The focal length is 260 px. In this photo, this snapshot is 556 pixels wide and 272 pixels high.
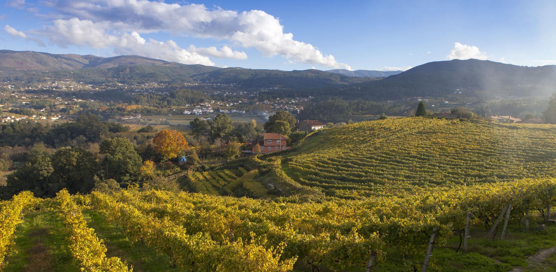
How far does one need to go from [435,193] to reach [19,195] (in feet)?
90.6

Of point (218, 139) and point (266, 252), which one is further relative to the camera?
point (218, 139)

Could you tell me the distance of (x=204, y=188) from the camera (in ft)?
96.7

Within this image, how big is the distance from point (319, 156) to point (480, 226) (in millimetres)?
20591

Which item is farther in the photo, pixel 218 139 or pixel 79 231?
pixel 218 139

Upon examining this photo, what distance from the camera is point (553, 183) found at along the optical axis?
9859 mm

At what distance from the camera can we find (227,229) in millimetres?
10523

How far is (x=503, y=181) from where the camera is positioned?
18750 mm

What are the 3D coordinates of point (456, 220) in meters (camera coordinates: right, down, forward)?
(5.70, 2.69, 8.39)

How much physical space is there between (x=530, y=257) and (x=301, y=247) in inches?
273

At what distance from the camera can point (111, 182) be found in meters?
30.1

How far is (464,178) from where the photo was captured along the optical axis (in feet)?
67.1

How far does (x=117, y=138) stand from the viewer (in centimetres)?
3631

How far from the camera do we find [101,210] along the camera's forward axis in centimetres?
1744

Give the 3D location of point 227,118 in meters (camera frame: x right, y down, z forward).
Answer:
(-10.35, -3.63, 53.53)

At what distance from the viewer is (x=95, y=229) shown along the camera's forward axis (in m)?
15.2

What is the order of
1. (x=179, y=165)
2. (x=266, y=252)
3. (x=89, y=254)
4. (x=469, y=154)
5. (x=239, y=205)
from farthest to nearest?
(x=179, y=165), (x=469, y=154), (x=239, y=205), (x=89, y=254), (x=266, y=252)

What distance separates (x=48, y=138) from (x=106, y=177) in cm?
4511

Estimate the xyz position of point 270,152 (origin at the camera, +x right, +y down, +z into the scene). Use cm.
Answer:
(-140, 292, 4781)

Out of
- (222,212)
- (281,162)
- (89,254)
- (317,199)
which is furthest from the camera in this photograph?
(281,162)

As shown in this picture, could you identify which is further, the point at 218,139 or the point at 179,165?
the point at 218,139

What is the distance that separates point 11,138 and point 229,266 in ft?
274

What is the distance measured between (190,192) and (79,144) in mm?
49563
